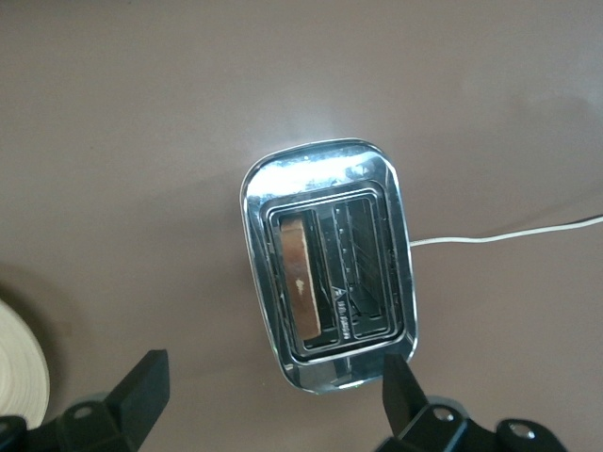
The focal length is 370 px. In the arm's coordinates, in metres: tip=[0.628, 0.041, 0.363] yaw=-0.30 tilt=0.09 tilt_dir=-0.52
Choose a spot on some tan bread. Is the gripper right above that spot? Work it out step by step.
Tan bread: at (296, 259)
Spot straight below the gripper: (274, 264)
Offset right in the picture ≈ 0.019 m
Offset up in the picture ≈ 0.012 m
Picture right, in the arm's axes = (cos(yaw), sin(yaw)) = (cos(-0.30), sin(-0.30)) = (0.955, -0.296)
Picture up, in the arm's axes = (-sin(yaw), cos(yaw)) = (0.296, 0.955)
Move = offset right * picture right + offset up * picture up = 0.019 * (0.955, -0.296) + 0.012 * (0.296, 0.955) = (0.022, 0.006) m
Target = tip + move = (0.628, 0.041) + (0.022, 0.006) = (0.650, 0.047) m
Length of the move = sqrt(0.022^2 + 0.006^2) = 0.023 m
Lined up (within 0.02 m)? 0.023 >= 0.02, so no
